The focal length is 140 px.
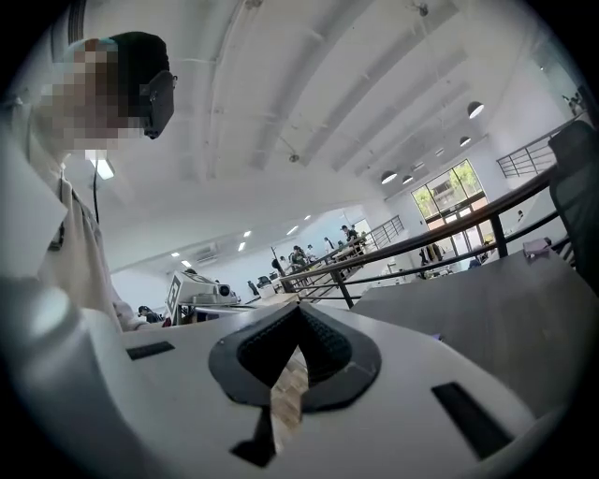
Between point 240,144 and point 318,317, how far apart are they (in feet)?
9.932

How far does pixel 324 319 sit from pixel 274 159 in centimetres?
356.9

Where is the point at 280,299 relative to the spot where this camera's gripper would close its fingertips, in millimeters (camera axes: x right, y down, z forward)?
(-305, 998, 2043)

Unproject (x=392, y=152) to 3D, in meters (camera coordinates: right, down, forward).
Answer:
(3.264, -2.909, 4.041)

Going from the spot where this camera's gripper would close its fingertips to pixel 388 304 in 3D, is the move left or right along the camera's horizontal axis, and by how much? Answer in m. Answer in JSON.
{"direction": "right", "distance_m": 0.567}

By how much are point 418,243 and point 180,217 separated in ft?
10.655

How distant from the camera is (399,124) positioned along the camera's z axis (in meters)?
2.973

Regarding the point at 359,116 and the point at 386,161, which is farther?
the point at 386,161

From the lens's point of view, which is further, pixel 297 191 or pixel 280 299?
pixel 297 191

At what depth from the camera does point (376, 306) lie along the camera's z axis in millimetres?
808

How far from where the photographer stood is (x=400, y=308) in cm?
65.3

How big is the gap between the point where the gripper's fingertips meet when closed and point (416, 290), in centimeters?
100.2

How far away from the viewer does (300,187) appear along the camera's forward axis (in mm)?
3657

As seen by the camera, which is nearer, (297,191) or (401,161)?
(297,191)

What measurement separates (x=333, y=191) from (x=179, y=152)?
3942 millimetres

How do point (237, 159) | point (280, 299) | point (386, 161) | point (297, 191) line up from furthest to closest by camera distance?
1. point (386, 161)
2. point (297, 191)
3. point (237, 159)
4. point (280, 299)

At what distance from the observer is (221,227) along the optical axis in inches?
96.17

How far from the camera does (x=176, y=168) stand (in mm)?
1930

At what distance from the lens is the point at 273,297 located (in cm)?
244.8

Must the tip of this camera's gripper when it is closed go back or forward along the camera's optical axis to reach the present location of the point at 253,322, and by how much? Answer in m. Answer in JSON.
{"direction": "back", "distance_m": 0.029}

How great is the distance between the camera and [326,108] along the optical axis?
7.699 ft

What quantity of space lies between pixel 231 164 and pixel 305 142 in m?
1.767

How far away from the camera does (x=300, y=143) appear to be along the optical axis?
3.003 meters

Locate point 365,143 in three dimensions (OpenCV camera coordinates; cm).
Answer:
(188.2, -261.1, 343.8)

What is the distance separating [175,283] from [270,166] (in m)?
3.579

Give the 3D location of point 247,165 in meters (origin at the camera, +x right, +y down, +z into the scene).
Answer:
(-1.157, -1.546, 2.858)

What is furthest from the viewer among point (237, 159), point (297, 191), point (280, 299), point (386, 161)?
point (386, 161)
